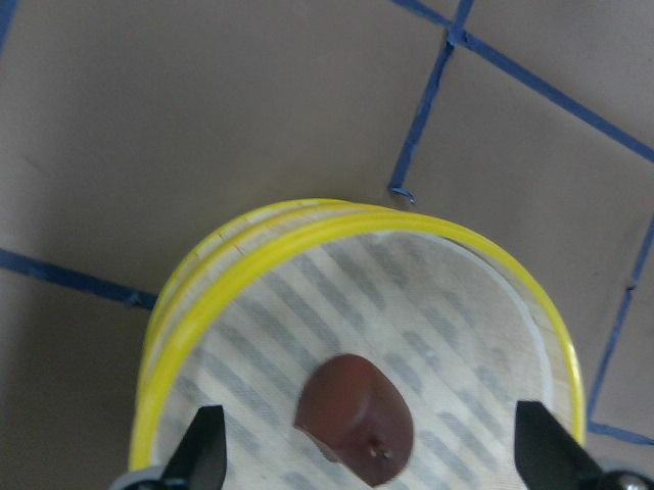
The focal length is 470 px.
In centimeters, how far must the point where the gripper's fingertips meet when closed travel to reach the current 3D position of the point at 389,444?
7.4

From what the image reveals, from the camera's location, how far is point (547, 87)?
36.4cm

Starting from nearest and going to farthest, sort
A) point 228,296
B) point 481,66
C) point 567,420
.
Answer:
1. point 228,296
2. point 567,420
3. point 481,66

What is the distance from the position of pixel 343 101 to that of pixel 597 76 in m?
0.217

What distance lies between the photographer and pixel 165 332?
21.8cm

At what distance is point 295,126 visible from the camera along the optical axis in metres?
0.309

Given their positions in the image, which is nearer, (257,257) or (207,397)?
(257,257)

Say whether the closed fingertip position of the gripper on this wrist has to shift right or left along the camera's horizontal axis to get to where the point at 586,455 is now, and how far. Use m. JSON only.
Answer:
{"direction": "right", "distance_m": 0.050}

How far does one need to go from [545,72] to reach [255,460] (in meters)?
0.338

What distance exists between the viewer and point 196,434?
12.8 cm

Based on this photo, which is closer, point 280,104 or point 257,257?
point 257,257

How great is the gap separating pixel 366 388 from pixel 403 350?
0.124 ft

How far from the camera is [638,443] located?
437mm

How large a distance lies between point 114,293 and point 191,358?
10.4 cm

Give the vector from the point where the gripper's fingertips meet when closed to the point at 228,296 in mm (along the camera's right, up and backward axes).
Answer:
(-54, 37, -33)

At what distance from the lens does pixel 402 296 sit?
246 mm

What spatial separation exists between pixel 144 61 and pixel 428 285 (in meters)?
0.207

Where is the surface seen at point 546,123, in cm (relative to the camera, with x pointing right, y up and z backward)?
(16.8, 9.6, -36.8)

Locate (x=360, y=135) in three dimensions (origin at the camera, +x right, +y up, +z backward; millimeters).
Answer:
(21, 76, -322)

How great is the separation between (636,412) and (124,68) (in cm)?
50.0

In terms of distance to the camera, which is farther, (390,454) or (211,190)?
(211,190)

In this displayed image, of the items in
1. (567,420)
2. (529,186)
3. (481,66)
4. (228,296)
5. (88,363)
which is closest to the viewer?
(228,296)

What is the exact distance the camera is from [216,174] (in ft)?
0.977

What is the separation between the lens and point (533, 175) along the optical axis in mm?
370

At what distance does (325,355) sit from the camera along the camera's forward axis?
23.9 cm

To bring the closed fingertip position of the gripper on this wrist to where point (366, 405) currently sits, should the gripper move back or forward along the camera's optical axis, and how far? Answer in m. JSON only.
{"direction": "forward", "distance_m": 0.059}

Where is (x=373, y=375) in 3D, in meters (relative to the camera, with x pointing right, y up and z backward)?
(0.022, -0.064, -0.236)
